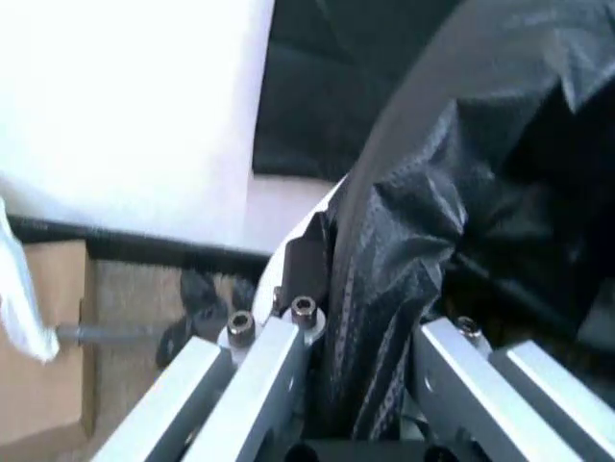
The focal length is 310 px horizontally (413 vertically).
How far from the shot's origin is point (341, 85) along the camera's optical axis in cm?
32.9

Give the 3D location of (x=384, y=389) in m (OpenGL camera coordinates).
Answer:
(0.023, -0.033, -0.089)

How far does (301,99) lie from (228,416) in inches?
11.77

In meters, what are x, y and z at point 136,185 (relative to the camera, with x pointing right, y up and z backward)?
(-0.224, 0.048, -0.414)

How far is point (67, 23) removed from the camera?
0.286 meters

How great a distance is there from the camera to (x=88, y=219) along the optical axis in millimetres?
443

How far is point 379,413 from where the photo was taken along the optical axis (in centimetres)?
8.9

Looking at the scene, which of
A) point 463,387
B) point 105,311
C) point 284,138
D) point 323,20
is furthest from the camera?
point 105,311

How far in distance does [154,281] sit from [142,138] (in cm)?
19.6

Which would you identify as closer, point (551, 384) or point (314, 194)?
point (551, 384)

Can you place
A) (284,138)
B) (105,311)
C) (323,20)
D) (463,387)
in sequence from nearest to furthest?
(463,387) → (323,20) → (284,138) → (105,311)

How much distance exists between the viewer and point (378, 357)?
8.9cm

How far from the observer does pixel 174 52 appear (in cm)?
31.3

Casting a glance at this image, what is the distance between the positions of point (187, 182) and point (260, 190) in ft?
0.324

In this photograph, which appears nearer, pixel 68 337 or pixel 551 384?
pixel 551 384

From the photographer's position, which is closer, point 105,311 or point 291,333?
point 291,333

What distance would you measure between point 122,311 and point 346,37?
416mm

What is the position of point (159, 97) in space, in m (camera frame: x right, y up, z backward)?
(-0.159, 0.112, -0.340)

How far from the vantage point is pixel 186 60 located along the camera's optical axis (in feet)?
1.045

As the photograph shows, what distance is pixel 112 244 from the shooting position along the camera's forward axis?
469 mm

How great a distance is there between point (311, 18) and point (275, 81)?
5.7 cm

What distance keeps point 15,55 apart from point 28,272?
0.176m

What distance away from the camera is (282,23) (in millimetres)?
292
